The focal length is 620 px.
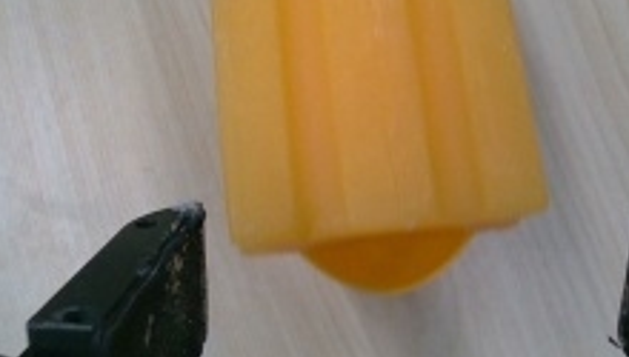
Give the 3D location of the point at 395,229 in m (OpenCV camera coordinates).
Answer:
(0.018, 0.011, 0.133)

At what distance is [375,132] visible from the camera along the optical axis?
0.450 feet

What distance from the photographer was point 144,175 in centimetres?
22.6

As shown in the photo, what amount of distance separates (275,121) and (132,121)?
0.110m

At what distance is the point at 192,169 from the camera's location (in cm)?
22.7

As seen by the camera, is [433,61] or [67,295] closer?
[67,295]

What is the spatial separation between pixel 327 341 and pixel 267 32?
11.3 cm

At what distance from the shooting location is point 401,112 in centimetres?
13.8

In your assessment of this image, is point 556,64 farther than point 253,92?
Yes

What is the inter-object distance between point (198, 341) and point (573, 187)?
173 mm

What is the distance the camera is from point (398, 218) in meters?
0.133

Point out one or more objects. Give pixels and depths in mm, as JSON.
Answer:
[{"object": "toy", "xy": [370, 55], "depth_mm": 142}]

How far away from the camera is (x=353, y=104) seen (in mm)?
139

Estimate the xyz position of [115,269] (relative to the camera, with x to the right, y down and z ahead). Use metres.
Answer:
(-0.024, 0.011, 0.078)

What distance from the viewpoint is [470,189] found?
0.136 meters

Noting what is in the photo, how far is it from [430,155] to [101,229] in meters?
0.132

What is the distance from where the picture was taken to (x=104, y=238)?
0.220m

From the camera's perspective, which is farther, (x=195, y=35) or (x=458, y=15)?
(x=195, y=35)
